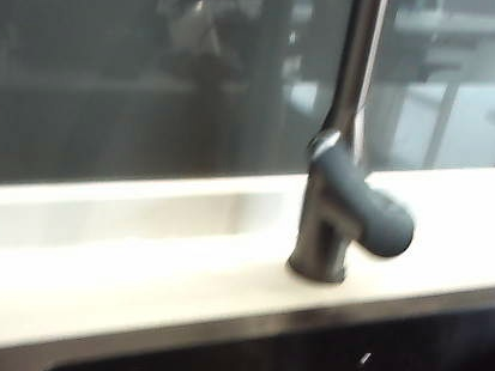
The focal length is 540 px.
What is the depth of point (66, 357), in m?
0.319
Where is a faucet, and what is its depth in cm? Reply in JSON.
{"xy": [344, 211], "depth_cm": 36.1}
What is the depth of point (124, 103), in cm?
41.9
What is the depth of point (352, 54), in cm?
37.1
